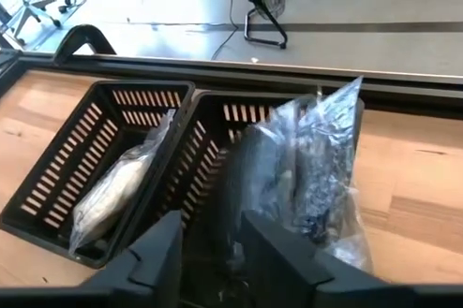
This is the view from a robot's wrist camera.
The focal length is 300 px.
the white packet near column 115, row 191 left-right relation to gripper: Left.
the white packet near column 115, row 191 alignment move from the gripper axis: Left: 5.8 cm, down: 2.9 cm.
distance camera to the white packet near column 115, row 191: 20.1 cm.
